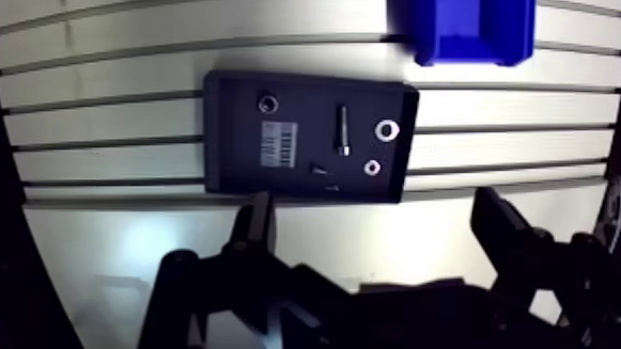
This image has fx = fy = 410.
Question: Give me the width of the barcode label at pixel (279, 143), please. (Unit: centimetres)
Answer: Best guess: 3.7cm.

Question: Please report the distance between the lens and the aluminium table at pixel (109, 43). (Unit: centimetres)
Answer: 38.7cm or so.

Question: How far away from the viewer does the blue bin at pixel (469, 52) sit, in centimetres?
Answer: 37.4cm, roughly.

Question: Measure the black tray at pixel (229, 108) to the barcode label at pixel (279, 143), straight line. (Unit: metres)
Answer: About 0.064m, straight-line.

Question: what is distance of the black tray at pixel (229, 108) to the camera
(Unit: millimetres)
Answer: I'd estimate 413mm.

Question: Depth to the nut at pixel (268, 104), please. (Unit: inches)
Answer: The depth is 16.1in.

